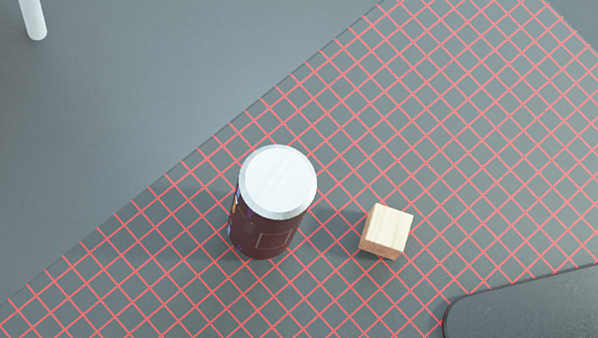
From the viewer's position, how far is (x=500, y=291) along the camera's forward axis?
0.820 m

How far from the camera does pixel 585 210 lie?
86.1cm

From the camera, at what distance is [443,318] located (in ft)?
2.660

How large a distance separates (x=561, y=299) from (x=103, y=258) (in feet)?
1.193

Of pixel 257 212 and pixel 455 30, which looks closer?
pixel 257 212

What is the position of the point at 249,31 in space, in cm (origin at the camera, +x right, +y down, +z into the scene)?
(-7.8, -21.7, 162.3)

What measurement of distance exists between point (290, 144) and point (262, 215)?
0.542 feet

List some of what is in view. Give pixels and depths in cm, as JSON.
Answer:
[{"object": "can", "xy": [270, 201], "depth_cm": 68.9}]

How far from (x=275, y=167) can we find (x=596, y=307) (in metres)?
0.307

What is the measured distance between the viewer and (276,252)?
2.602 feet

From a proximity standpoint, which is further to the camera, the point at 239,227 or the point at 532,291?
the point at 532,291

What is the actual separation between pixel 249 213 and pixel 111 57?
0.937 m

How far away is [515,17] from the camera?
90.8 centimetres

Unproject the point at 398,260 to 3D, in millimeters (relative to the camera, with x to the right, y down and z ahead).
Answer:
(80, 73, 828)

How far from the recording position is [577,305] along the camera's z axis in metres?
0.825

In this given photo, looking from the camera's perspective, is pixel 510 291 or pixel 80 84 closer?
pixel 510 291

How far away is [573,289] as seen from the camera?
82.9 cm

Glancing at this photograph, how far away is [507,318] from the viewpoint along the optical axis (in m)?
0.814
